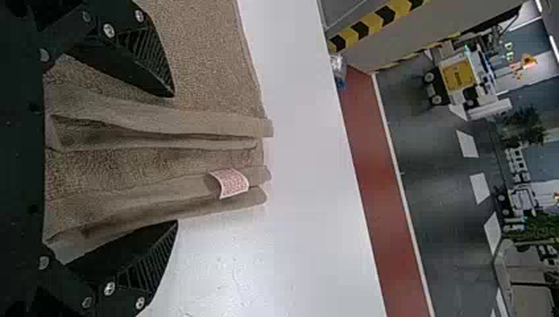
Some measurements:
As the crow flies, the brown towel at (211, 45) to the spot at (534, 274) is 6.69 meters.
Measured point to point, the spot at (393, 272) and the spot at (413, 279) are 0.37 meters apart.
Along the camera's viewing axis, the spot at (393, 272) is 2.32 meters out.
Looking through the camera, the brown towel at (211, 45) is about 0.25 meters away.
